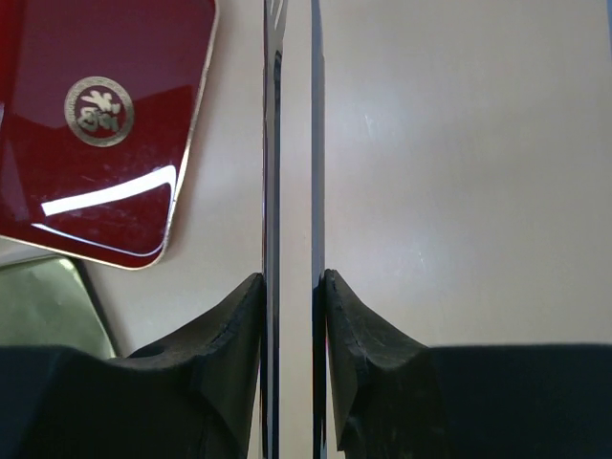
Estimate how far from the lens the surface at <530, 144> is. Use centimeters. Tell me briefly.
The surface at <530, 144> is at a depth of 32.8 cm.

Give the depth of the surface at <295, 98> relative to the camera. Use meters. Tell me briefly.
Looking through the camera, the surface at <295, 98> is about 0.312 m away.

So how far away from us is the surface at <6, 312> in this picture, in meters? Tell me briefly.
The z-distance from the camera to the surface at <6, 312> is 0.332 m.

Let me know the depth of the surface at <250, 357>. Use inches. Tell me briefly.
Measured from the camera, the surface at <250, 357> is 4.2 in away.

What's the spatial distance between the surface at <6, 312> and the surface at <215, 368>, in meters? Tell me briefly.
As the crow flies, the surface at <6, 312> to the surface at <215, 368> is 0.364 m.

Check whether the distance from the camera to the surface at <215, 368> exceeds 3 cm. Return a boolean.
True

